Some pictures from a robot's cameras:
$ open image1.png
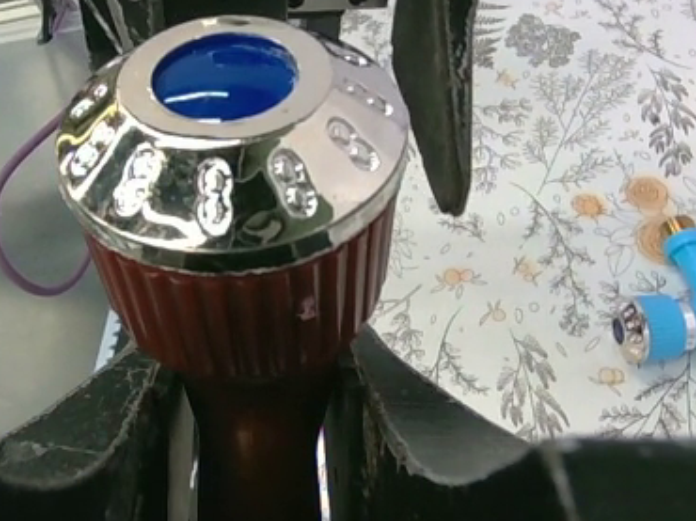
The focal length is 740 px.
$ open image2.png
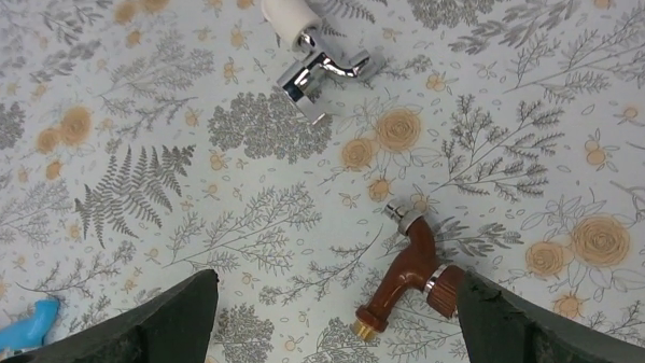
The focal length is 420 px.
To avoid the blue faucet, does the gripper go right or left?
Right.
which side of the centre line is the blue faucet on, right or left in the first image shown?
Right.
